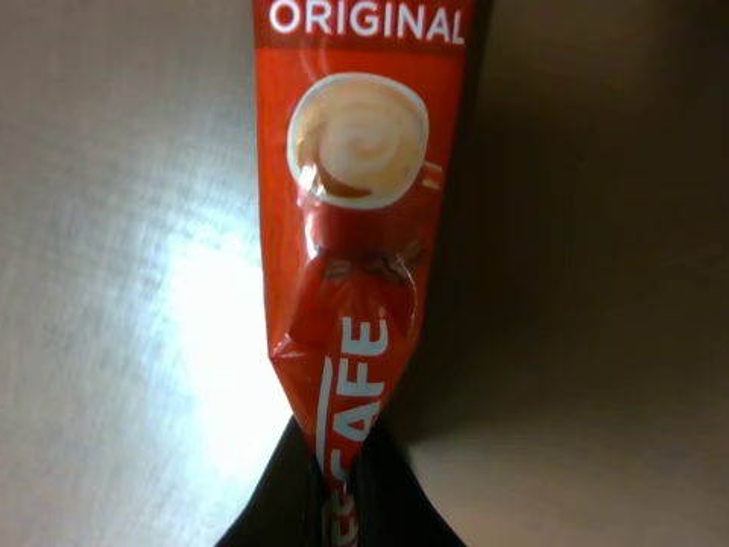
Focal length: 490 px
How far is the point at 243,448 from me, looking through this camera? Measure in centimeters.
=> It's roughly 10.0 centimeters from the lens.
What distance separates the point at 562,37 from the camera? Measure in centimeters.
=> About 6.7 centimeters from the camera.
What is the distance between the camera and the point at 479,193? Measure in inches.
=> Somewhere near 3.0 inches.
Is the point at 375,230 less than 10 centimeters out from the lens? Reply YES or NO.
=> YES
